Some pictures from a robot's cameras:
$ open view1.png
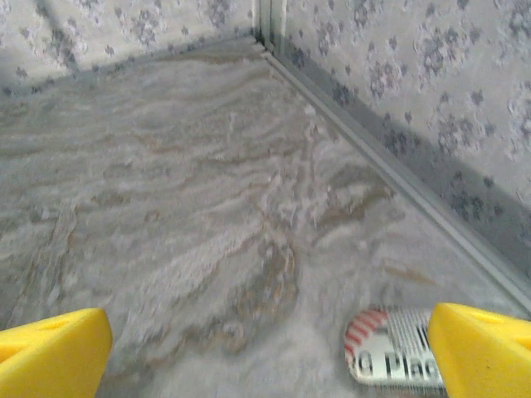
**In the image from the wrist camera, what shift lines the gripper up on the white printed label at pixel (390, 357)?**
8.1 cm to the right and 11.3 cm down, roughly.

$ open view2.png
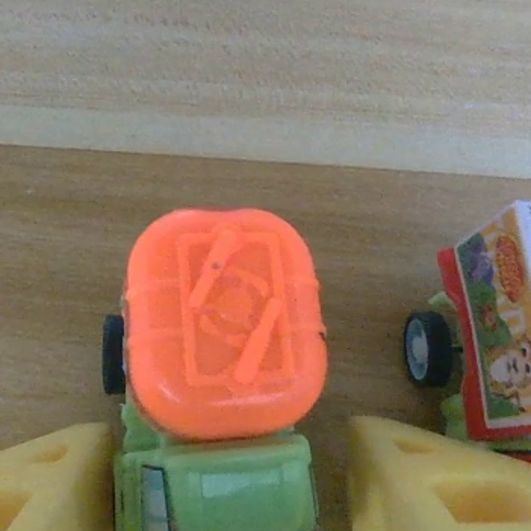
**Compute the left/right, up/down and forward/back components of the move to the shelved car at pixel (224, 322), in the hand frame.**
Travel 0.1 cm to the left, 3.1 cm up and 1.1 cm back.

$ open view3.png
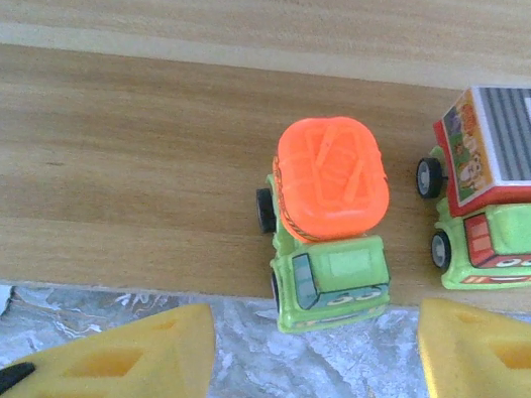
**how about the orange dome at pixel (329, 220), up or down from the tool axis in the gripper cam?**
The gripper should go up.

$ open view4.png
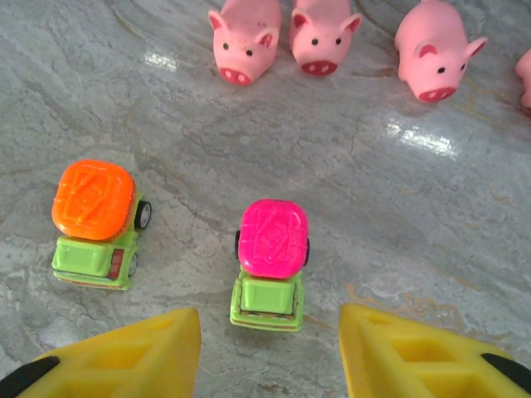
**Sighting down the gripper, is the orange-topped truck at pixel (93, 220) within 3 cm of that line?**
No

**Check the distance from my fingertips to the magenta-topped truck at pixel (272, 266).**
2.5 cm away.

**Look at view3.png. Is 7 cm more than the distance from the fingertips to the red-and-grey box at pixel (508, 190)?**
Yes

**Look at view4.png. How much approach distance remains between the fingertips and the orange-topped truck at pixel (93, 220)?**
Looks like 3.2 cm.

